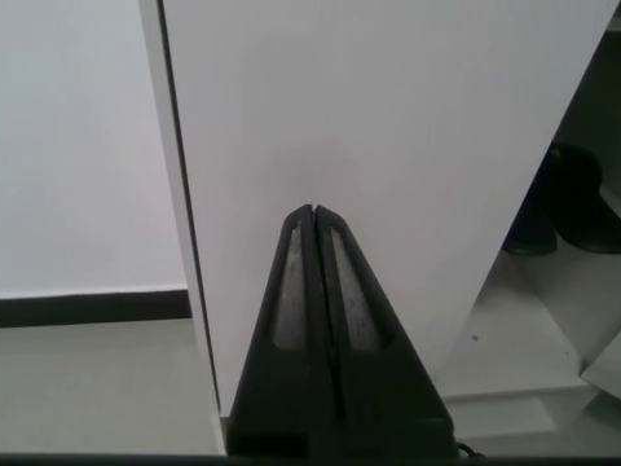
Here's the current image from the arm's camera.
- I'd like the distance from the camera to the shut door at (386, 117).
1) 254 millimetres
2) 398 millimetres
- 1
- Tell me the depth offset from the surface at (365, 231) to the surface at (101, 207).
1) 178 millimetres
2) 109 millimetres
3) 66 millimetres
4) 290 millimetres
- 4
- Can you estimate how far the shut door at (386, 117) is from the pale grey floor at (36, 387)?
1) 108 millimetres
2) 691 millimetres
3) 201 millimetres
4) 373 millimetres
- 2
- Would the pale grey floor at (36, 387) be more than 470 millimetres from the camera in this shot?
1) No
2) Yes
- 2
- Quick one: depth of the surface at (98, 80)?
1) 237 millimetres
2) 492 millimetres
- 2
